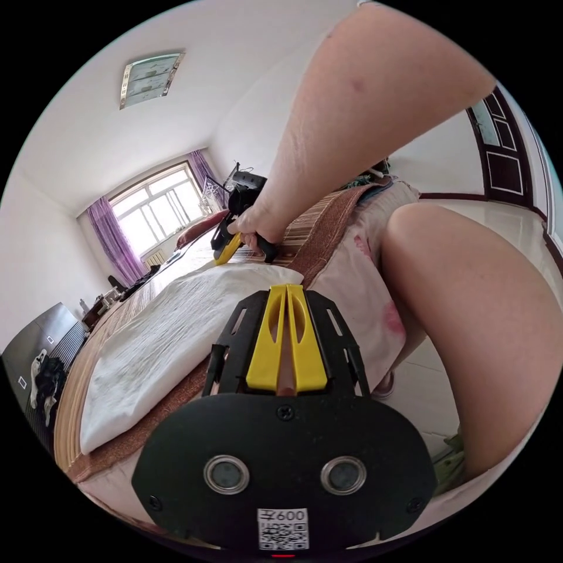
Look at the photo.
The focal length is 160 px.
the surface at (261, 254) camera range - 0.38m
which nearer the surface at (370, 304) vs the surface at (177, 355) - the surface at (177, 355)
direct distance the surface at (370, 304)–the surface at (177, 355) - 0.30m
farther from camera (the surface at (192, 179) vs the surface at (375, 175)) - the surface at (192, 179)
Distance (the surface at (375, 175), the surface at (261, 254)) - 0.58m
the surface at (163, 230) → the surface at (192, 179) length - 1.95m
